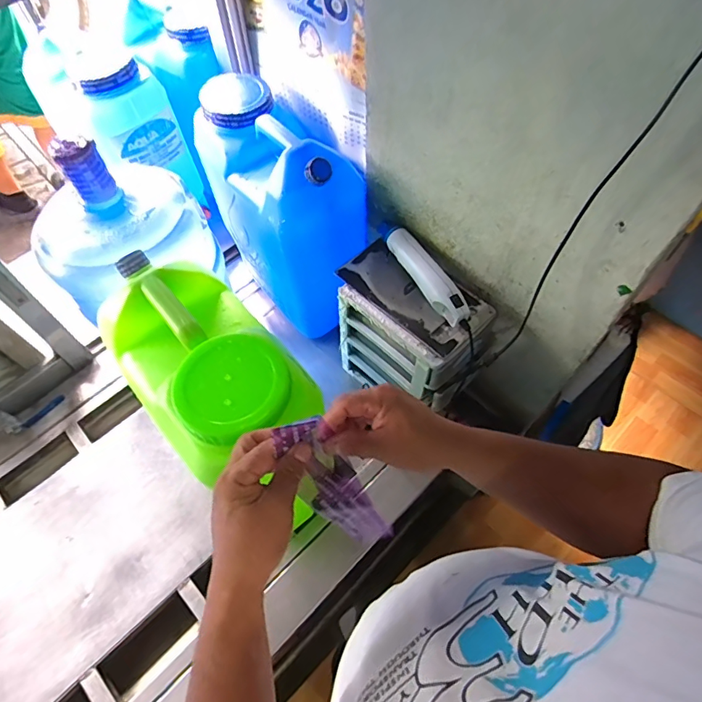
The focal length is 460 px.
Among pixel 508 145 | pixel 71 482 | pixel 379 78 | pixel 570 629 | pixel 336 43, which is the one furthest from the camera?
pixel 71 482

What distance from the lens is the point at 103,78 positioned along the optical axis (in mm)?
864

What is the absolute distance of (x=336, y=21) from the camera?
68.3cm

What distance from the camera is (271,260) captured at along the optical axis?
86.8 centimetres

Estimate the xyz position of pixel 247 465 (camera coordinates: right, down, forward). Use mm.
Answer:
(-83, 92, 373)

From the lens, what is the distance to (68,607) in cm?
77.8

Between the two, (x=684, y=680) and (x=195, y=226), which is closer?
(x=684, y=680)

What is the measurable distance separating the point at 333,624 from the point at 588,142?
2.128 ft

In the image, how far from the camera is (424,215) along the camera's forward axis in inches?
28.91

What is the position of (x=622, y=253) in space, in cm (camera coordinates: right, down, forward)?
(31.4, -11.3, 53.6)

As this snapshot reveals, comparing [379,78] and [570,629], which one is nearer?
[570,629]

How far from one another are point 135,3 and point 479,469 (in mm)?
1245

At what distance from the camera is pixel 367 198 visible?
824 mm

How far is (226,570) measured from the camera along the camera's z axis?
13.57 inches

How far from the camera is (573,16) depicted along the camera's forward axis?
0.432m

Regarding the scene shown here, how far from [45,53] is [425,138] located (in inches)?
35.84

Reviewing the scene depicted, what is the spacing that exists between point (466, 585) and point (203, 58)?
1085 millimetres

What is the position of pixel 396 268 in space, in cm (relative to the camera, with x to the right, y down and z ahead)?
(7.8, -14.1, 78.5)

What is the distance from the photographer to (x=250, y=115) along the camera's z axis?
795mm

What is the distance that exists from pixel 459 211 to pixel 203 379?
43.6 centimetres

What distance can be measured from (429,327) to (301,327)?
35.1 cm

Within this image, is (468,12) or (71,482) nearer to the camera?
(468,12)

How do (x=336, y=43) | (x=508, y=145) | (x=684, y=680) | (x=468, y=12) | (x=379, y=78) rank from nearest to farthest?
(x=684, y=680) → (x=468, y=12) → (x=508, y=145) → (x=379, y=78) → (x=336, y=43)
